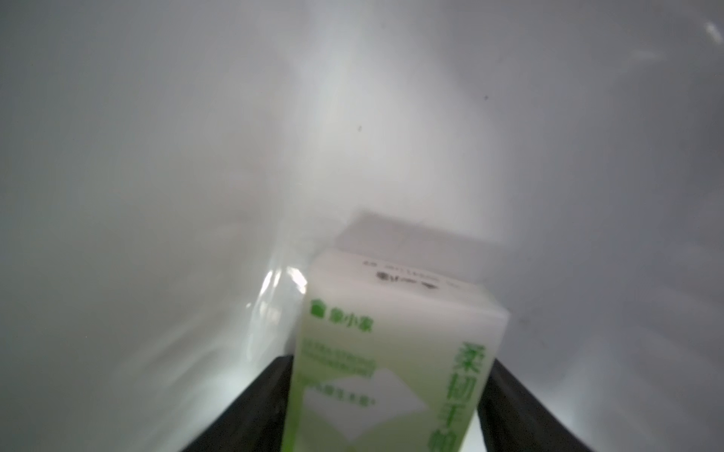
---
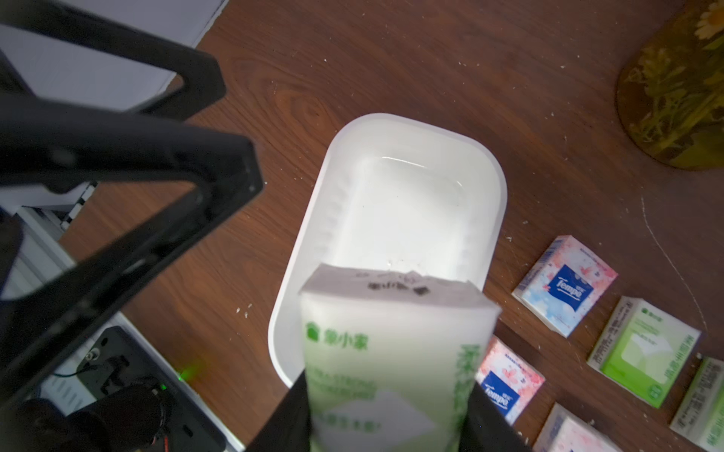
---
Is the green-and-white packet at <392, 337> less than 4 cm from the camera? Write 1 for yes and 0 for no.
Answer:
0
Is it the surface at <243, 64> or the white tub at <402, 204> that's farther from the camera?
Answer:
surface at <243, 64>
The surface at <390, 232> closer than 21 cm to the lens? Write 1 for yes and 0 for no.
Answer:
0
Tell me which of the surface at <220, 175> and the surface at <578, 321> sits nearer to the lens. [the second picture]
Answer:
surface at <220, 175>
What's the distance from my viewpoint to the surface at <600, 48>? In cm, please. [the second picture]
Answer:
29.2
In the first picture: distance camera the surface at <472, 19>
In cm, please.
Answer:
7.9
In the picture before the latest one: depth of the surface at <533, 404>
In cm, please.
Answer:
7.3
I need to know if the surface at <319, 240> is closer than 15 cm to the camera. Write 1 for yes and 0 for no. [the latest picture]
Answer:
0
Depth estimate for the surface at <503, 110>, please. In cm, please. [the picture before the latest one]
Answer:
8.4
